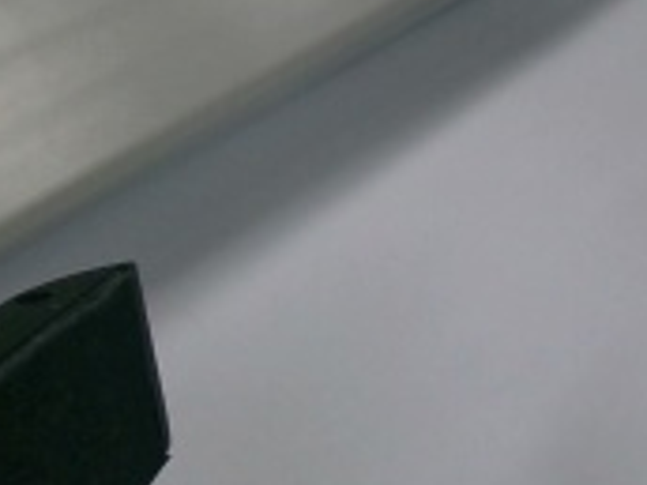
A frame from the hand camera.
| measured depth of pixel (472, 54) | 29.4cm. |
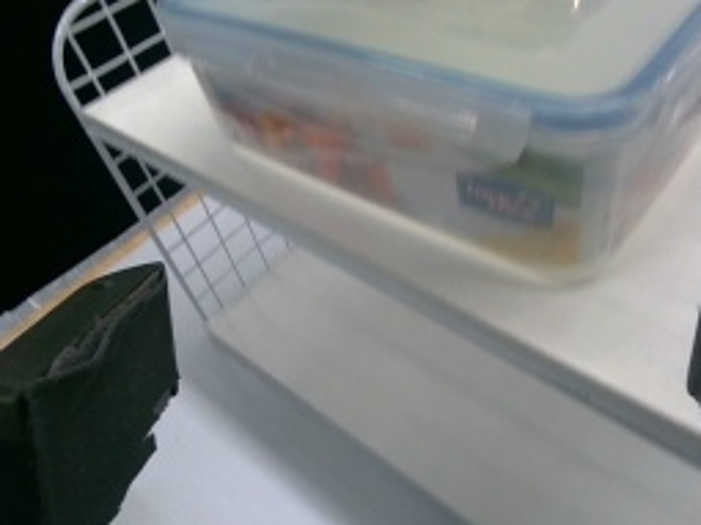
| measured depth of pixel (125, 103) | 33.0cm. |
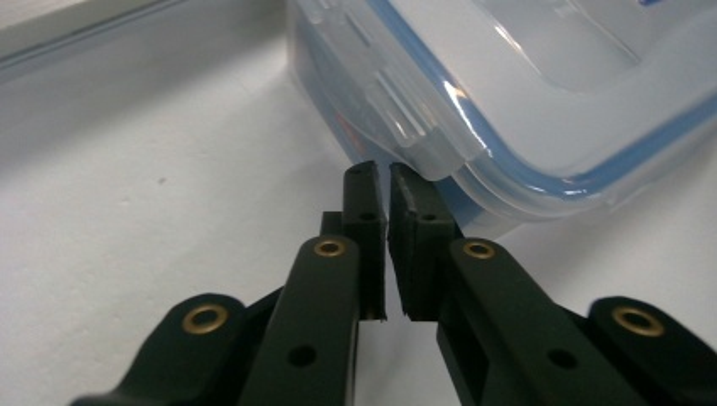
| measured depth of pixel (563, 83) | 18.9cm. |
